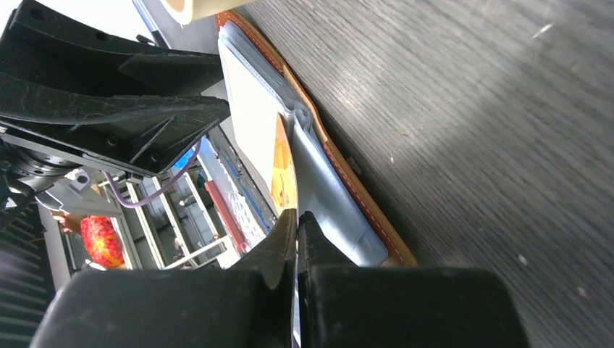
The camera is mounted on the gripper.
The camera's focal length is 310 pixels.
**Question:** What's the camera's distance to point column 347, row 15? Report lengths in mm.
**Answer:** 90 millimetres

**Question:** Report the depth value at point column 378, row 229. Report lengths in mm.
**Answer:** 118 millimetres

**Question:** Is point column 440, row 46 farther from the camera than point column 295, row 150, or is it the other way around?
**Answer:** point column 295, row 150

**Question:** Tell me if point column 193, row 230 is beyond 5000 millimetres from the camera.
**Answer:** nope

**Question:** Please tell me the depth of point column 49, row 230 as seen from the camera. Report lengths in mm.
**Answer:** 4056 millimetres

